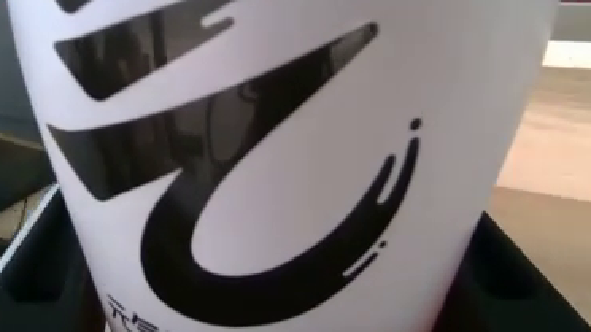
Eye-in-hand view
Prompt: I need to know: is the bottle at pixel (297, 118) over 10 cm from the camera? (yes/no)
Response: no

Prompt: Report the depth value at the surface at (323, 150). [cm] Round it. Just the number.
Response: 6

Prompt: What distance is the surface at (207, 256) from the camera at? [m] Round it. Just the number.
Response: 0.06

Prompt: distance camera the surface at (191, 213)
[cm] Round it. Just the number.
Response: 6

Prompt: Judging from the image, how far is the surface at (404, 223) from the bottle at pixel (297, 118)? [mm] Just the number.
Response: 21

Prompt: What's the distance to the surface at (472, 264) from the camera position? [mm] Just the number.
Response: 94

